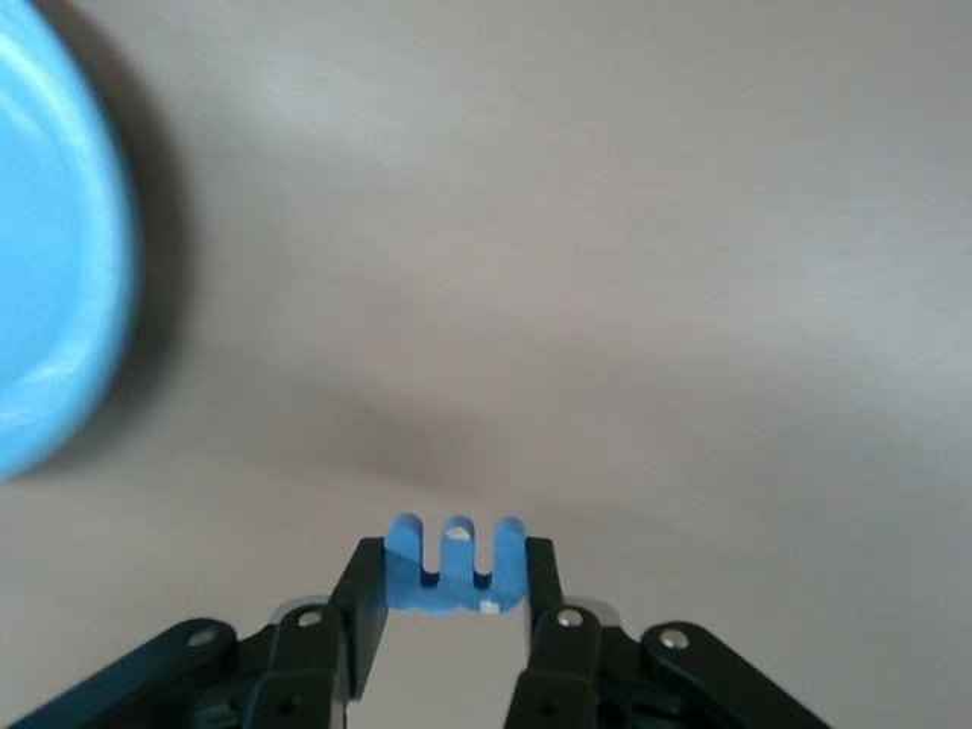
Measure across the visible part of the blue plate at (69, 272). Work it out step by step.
Physical size ≈ 12.5 cm
Opposite edges: (68, 53), (68, 438)
Size in the image = 438 − 53 = 385 px
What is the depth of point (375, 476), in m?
0.225
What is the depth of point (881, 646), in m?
0.220
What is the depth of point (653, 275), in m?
0.199
